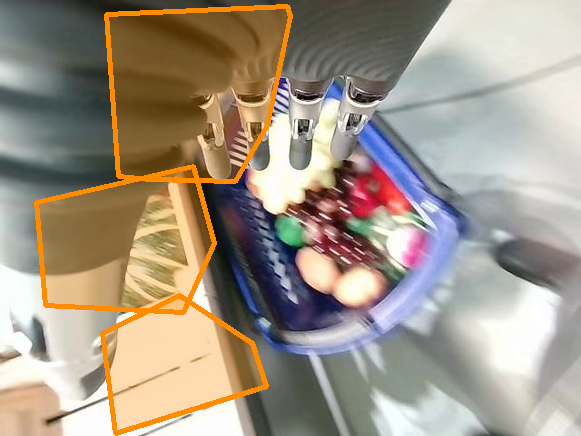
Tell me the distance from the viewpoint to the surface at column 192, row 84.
Depth: 0.056 m.
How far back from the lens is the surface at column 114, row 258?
The depth is 0.066 m.
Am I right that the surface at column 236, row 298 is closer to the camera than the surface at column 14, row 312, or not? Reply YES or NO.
NO
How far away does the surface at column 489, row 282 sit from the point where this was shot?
I'd say 0.610 m.
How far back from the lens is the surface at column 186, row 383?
Estimated at 0.495 m.
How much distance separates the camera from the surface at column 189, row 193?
Estimated at 0.538 m.
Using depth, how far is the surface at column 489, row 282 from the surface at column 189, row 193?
0.637 m
